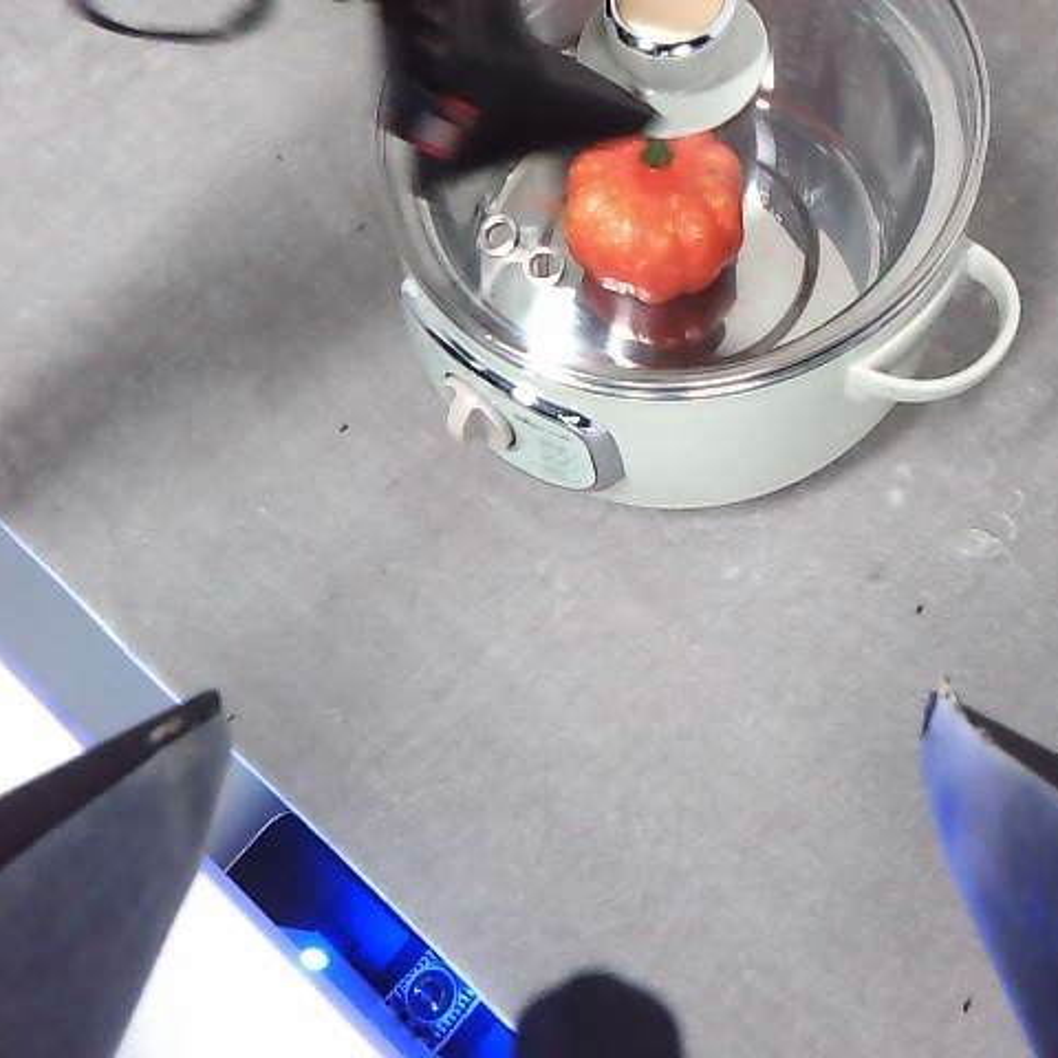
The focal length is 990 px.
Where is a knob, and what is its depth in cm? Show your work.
Pixel: (470, 417)
Endpoints: (443, 390), (504, 451)
Size in pixels = sqrt((504 - 443)^2 + (451 - 390)^2) = 86 px
True size ≈ 3.7 cm
Depth = focal length * true size / size in pixels = 990 * 3.7 / 86 = 42.6 cm
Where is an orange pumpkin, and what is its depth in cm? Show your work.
Pixel: (653, 203)
Endpoints: (567, 218), (741, 218)
Size in pixels = 741 - 567 = 174 px
True size ≈ 7.5 cm
Depth = focal length * true size / size in pixels = 990 * 7.5 / 174 = 42.7 cm
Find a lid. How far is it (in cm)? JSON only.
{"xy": [849, 104], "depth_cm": 44.6}
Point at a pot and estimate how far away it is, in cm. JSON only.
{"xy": [710, 397], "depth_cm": 36.1}
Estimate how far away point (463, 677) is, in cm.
47.2
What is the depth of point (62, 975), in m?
0.08
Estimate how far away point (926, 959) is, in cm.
41.1
